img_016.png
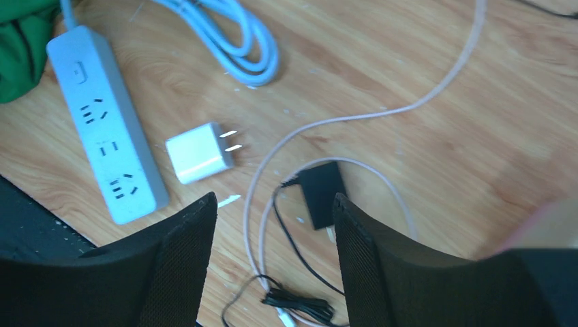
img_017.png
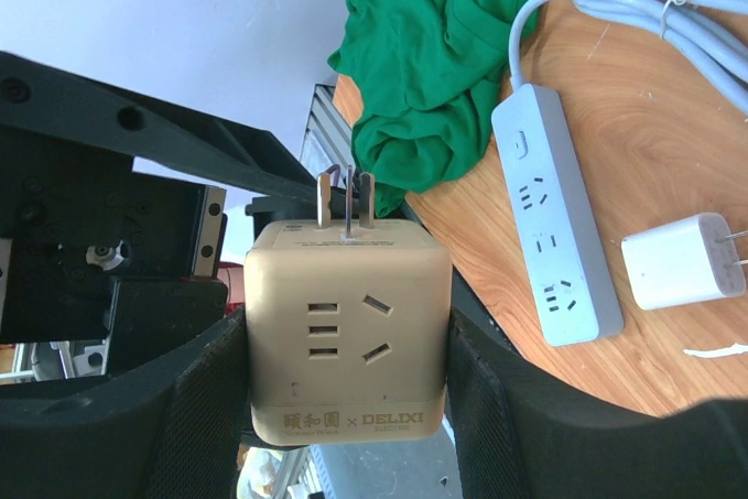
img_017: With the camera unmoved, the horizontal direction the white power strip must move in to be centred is left.
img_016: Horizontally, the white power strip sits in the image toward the left.
